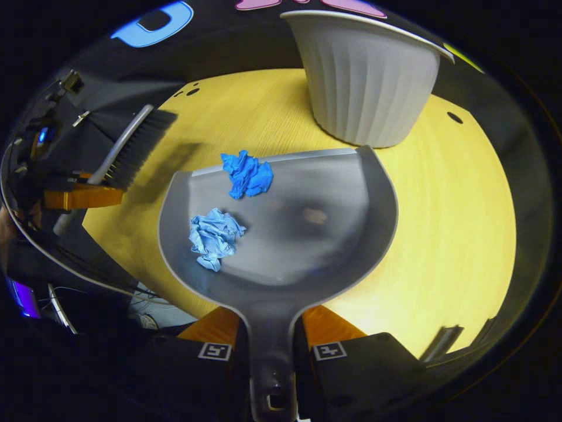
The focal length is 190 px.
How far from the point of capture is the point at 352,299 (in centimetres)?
14.2

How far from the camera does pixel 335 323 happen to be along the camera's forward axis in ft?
0.283

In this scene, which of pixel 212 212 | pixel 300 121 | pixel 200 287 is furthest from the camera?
pixel 300 121

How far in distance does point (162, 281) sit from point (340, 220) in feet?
0.727

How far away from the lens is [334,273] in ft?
0.431

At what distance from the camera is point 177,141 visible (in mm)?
280

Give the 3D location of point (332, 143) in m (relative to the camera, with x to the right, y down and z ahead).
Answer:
(0.065, -0.094, 0.213)

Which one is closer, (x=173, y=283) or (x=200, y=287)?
(x=200, y=287)

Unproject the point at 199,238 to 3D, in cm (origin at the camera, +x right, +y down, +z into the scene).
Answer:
(-7.1, 2.8, 15.1)

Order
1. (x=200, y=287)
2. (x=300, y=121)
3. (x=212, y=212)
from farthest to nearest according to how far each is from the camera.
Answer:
(x=300, y=121)
(x=212, y=212)
(x=200, y=287)

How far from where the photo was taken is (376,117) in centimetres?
14.5

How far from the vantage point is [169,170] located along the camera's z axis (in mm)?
254

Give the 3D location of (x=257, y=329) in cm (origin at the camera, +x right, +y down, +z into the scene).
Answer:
(-1.2, 7.7, 8.6)

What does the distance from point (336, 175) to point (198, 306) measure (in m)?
0.210

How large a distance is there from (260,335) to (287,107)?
32.1cm

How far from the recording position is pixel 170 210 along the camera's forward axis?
0.490 feet

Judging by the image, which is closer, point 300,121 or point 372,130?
point 372,130

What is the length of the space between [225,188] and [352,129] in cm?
15.4

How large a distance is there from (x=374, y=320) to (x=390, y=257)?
0.228ft

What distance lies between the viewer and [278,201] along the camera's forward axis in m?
0.165

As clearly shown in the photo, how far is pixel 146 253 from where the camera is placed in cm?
20.5

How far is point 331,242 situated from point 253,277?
72 mm

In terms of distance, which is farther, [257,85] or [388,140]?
[257,85]
